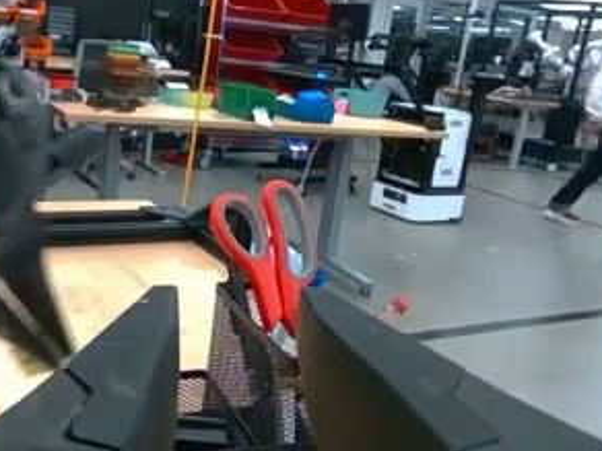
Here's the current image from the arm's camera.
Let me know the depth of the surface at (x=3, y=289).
30.9 cm
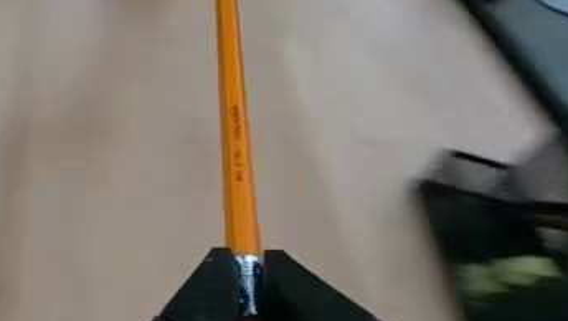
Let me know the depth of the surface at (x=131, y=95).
31.8 cm
